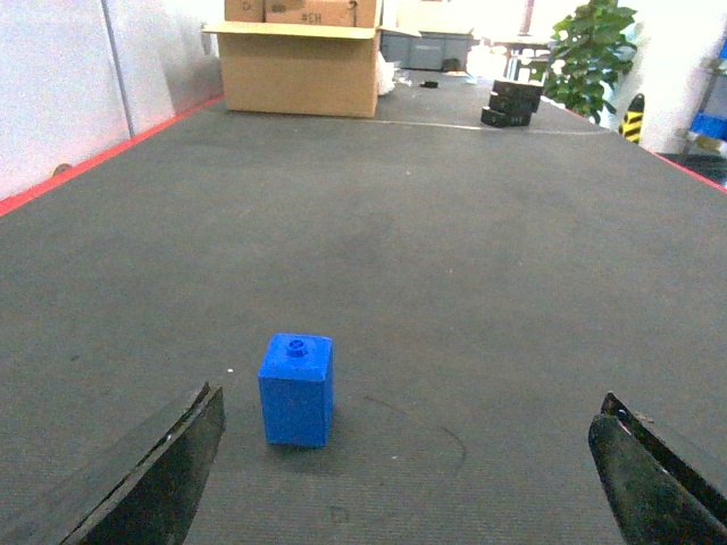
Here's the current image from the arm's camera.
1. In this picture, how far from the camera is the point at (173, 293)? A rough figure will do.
514 millimetres
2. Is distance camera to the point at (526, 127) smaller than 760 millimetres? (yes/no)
No
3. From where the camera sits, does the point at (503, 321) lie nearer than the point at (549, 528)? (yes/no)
No
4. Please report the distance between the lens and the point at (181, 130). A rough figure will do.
1178 millimetres
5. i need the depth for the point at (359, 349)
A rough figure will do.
442 millimetres
